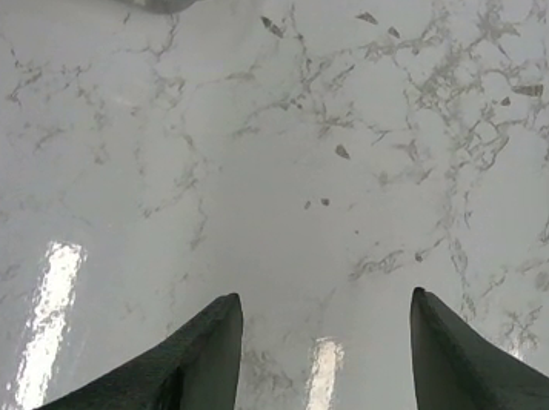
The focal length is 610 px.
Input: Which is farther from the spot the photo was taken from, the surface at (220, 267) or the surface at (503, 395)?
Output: The surface at (220, 267)
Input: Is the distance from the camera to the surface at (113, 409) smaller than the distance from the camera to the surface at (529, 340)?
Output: Yes
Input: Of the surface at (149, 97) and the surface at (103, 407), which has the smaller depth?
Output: The surface at (103, 407)
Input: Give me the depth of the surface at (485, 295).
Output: 38.5cm
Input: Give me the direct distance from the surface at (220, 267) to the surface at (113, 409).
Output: 27.3cm
